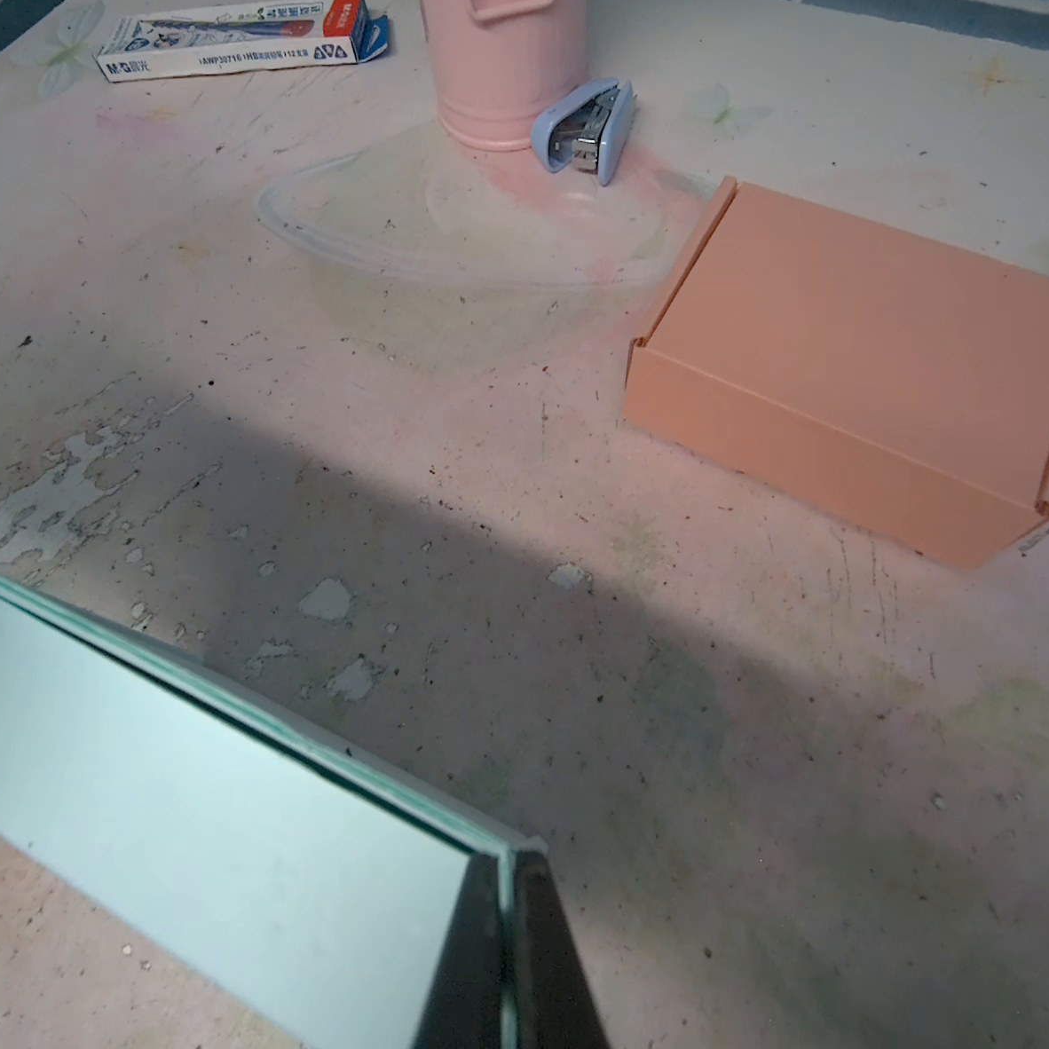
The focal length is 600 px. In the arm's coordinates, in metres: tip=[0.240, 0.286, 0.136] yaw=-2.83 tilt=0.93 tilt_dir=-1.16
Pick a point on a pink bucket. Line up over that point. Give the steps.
Pink bucket: pixel (506, 34)
Where the gripper would land: (541, 871)
Offset right in the image ≈ -0.002 m
Offset up in the image ≈ 0.356 m
Image right, in the arm's axes = (cos(yaw), sin(yaw)) = (cos(-2.83), sin(-2.83)) = (-0.952, -0.307)
Image up, in the arm's axes = (-sin(yaw), cos(yaw)) = (0.307, -0.952)
Move = offset right * image right + offset up * image up = -0.002 * (-0.952, -0.307) + 0.356 * (0.307, -0.952) = (0.111, -0.338) m
Goal = tip + move = (0.240, 0.286) + (0.111, -0.338) = (0.351, -0.052) m
Distance to move = sqrt(0.111^2 + (-0.338)^2) = 0.356 m
Lined up before moving (within 0.02 m)? 0.356 >= 0.02, so no
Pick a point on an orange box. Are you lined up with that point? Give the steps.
Orange box: pixel (861, 363)
Where the gripper would land: (541, 871)
Offset right in the image ≈ 0.128 m
Offset up in the image ≈ 0.159 m
Image right, in the arm's axes = (cos(yaw), sin(yaw)) = (cos(-2.83), sin(-2.83)) = (-0.952, -0.307)
Image up, in the arm's axes = (-sin(yaw), cos(yaw)) = (0.307, -0.952)
Move = offset right * image right + offset up * image up = 0.128 * (-0.952, -0.307) + 0.159 * (0.307, -0.952) = (-0.073, -0.191) m
Goal = tip + move = (0.240, 0.286) + (-0.073, -0.191) = (0.167, 0.095) m
Distance to move = sqrt((-0.073)^2 + (-0.191)^2) = 0.204 m
Lined up (within 0.02 m)? 0.204 >= 0.02, so no
